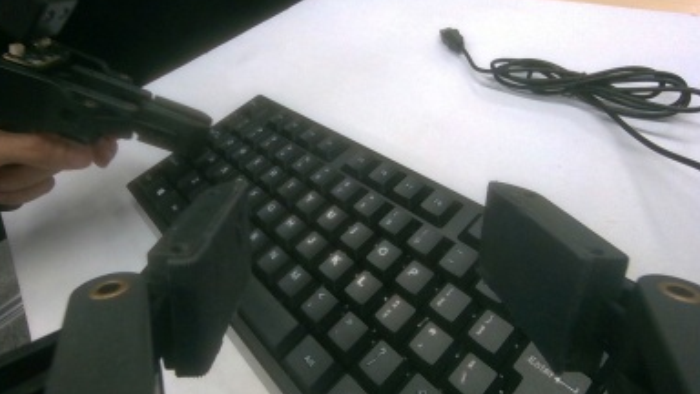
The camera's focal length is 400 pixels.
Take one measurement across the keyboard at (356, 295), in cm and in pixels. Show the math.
True size ≈ 12.8 cm
Edges: (263, 366), (477, 204)
Size in pixels = √((477 − 263)² + (366 − 204)²) = 268 px
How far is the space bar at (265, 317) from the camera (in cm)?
17.1
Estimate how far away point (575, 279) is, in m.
0.069
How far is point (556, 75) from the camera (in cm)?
27.8
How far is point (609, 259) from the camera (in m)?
0.067
